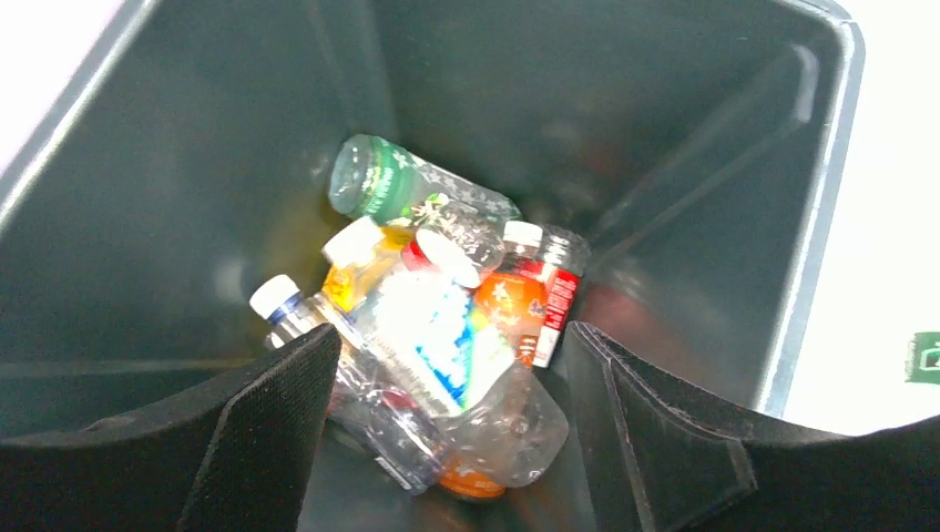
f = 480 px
Toward the white cap at pixel [278, 288], does the bottle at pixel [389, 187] need to move up or down in the image?
Down

Is the bottle positioned on the left of my jaws? Reply YES or NO.
YES

Is the white cap at pixel [278, 288] to the left or right of the gripper in the image?
Left

